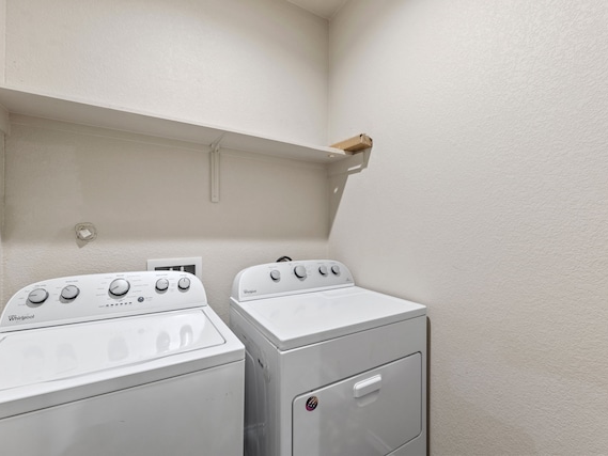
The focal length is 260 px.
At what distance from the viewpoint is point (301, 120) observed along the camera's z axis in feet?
5.58

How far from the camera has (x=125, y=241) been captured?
1.22 m

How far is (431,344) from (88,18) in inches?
79.3

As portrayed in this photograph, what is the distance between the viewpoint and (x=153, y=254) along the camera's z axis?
4.17 ft

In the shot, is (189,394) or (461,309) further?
(461,309)

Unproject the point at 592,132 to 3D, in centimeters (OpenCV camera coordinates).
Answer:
(79, -26, 69)

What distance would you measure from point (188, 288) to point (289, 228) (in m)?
0.70

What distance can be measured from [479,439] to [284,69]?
203 cm

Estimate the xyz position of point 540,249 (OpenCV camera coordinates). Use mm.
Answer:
(730, 66, 787)

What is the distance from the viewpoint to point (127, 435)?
61 cm

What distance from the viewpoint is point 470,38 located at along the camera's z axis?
97 centimetres

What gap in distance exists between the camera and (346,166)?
1.61 m

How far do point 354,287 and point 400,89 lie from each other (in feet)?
3.41

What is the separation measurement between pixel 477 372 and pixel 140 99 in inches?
71.1

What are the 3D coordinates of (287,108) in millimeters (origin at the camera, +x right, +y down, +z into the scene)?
(-95, -743, 1650)

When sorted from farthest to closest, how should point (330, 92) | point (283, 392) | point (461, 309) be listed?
1. point (330, 92)
2. point (461, 309)
3. point (283, 392)

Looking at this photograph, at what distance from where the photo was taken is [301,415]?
2.57 ft

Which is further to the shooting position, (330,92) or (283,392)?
(330,92)

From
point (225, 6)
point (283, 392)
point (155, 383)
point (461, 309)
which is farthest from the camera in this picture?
point (225, 6)

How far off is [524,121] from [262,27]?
1.47 metres

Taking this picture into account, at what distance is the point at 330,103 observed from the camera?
1.79m

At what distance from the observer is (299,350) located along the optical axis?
0.78 meters

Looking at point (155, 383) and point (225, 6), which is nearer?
point (155, 383)
